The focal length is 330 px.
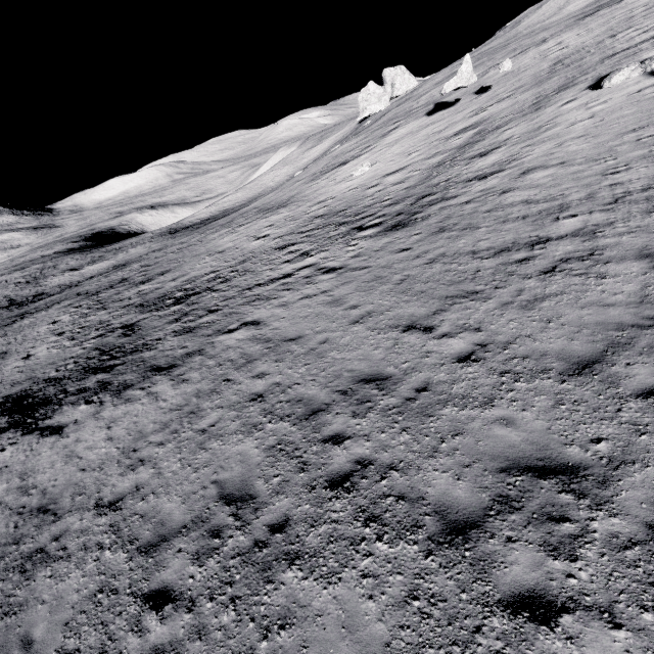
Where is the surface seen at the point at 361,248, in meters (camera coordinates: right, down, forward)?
(1.73, -3.95, 16.53)

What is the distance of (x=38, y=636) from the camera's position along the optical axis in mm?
5832

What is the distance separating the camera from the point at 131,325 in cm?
2031

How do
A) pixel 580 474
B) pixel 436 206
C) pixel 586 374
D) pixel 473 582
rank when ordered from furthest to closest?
1. pixel 436 206
2. pixel 586 374
3. pixel 580 474
4. pixel 473 582

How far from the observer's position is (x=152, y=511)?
7363 millimetres

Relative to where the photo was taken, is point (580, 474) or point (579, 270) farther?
point (579, 270)

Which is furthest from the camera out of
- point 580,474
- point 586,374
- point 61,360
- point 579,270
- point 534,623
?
point 61,360

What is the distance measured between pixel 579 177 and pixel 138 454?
18483 mm

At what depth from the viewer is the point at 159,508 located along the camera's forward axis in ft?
24.2

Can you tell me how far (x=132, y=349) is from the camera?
1662 cm

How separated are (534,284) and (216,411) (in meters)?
9.85

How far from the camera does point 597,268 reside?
8625 millimetres

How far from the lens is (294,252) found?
66.8 ft

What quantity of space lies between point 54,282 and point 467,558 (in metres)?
72.4

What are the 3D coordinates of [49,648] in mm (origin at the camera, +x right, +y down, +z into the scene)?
(-4739, 5490, 5586)

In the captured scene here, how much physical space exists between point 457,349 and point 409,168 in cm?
2063

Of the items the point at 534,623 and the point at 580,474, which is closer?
the point at 534,623

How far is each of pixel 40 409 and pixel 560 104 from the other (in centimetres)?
3185

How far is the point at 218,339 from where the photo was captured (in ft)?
45.9

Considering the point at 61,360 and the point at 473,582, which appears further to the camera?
the point at 61,360

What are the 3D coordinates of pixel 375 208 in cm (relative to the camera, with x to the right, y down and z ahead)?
(309, -751, 2081)

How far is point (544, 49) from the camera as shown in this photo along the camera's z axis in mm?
31828

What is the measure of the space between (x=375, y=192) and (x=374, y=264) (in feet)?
37.5
